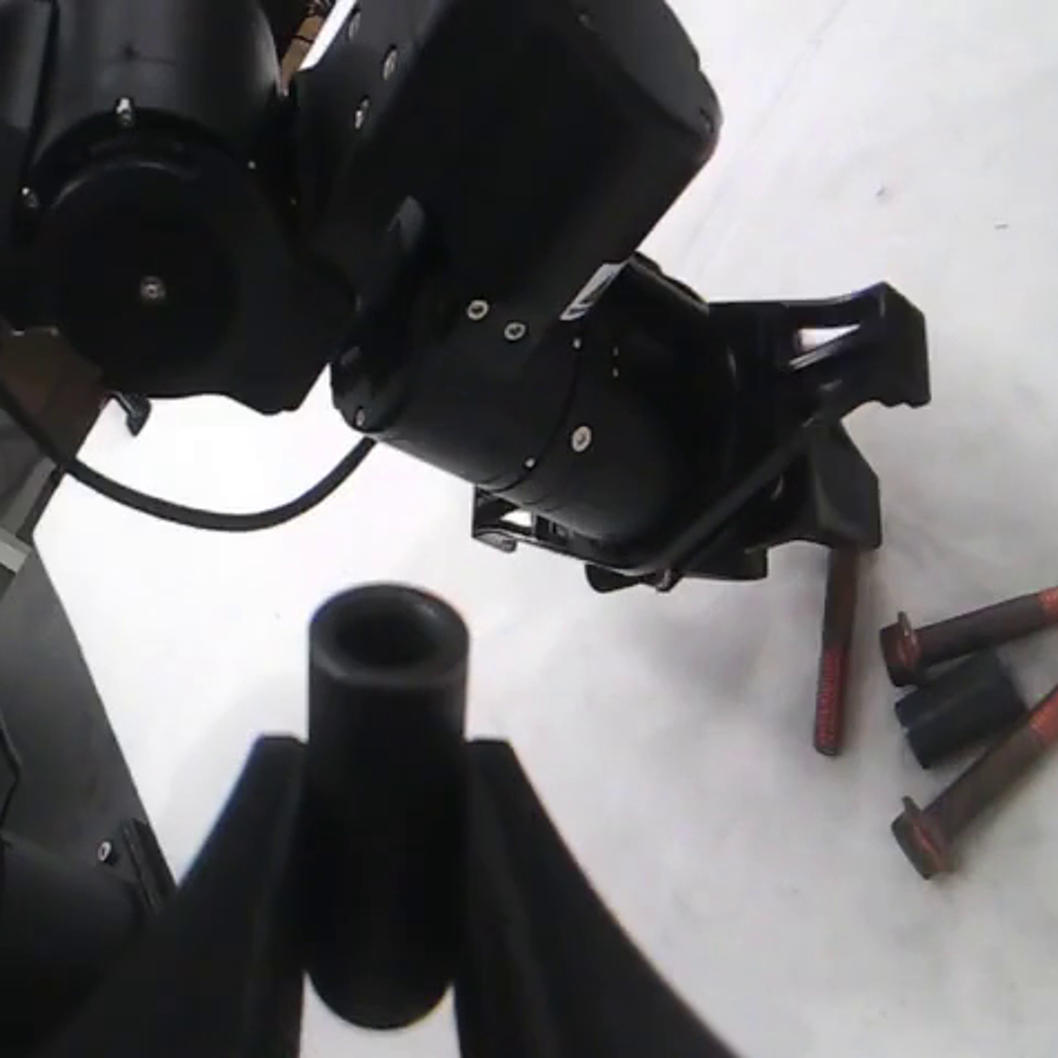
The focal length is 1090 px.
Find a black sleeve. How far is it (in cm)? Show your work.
Location: (385, 759)
Edges: (303, 806), (465, 807)
Span in pixels = √((465 − 303)² + (807 − 806)²) = 162 px
Physical span ≈ 1.6 cm
Distance from the camera = focal length × physical span / span in pixels = 1090 × 1.6 / 162 = 10.8 cm
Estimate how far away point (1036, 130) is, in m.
0.39
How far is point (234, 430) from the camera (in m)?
0.63
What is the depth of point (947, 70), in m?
0.42
